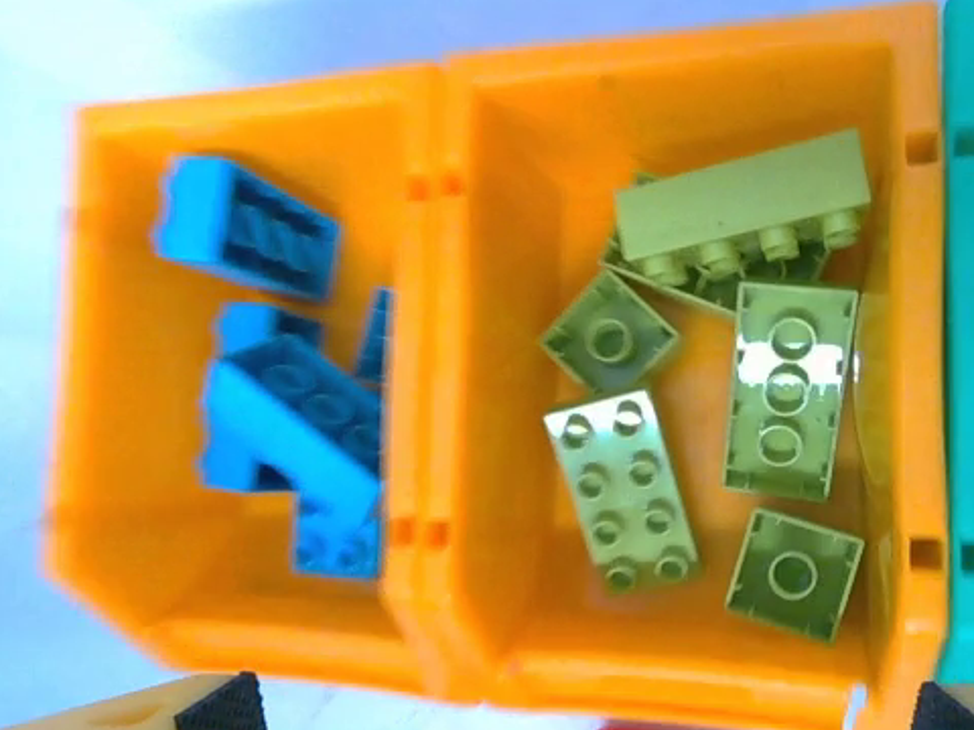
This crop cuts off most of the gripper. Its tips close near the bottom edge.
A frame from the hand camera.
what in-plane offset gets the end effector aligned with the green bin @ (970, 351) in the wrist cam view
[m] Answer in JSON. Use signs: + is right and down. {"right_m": 0.081, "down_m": -0.012}
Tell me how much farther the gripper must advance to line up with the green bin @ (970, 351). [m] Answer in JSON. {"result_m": 0.089}
